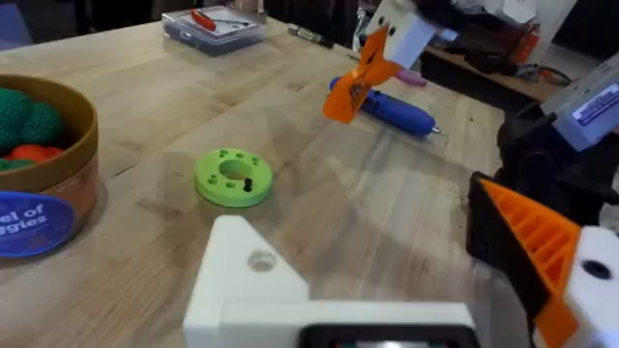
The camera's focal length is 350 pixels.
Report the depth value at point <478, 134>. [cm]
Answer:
72 cm
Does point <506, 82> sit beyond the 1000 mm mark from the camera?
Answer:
yes
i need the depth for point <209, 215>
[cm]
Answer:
36 cm
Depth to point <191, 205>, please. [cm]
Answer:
37 cm
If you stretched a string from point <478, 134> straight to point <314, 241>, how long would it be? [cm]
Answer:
51 cm
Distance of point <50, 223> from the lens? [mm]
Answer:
266 mm
